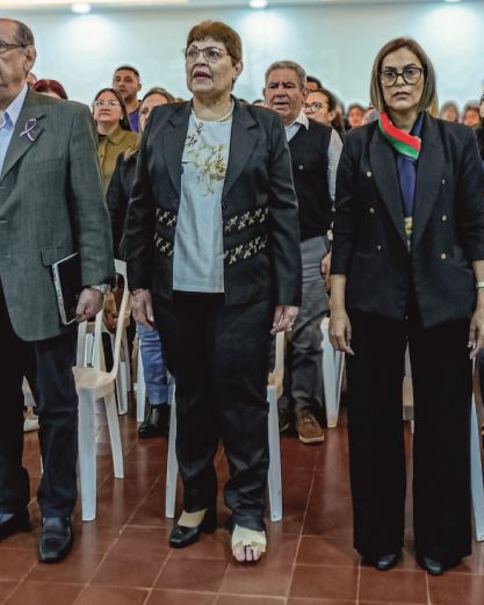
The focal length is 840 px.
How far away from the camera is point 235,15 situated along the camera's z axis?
8149 millimetres

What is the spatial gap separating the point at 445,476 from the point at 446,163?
3.08 ft

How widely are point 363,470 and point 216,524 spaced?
2.09 feet

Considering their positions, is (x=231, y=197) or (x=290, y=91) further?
(x=290, y=91)

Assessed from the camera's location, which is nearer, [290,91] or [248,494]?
[248,494]

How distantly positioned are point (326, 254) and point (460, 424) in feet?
4.66

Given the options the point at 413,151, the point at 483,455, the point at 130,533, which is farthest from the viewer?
the point at 483,455

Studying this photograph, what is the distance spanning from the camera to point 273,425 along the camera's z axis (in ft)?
9.88

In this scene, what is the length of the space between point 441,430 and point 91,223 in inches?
49.1

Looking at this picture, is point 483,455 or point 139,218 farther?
point 483,455

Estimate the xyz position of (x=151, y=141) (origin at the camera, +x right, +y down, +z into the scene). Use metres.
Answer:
(-0.28, -0.51, 2.61)

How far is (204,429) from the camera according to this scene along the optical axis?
2774mm

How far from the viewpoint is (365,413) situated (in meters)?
2.54

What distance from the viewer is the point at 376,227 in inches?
97.0

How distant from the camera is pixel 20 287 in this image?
2589mm

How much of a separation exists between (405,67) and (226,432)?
1263 millimetres

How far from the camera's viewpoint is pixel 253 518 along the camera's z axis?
108 inches

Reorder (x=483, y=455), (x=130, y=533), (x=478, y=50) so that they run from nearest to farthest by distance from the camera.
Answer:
(x=130, y=533), (x=483, y=455), (x=478, y=50)

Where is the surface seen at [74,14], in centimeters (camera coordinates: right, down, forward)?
(-170, -292, 833)

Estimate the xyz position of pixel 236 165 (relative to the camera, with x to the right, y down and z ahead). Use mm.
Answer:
(-17, -415, 2506)

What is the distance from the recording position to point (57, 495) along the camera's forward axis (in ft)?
9.19

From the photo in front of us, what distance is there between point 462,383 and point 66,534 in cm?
135

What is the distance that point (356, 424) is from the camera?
2.57 meters
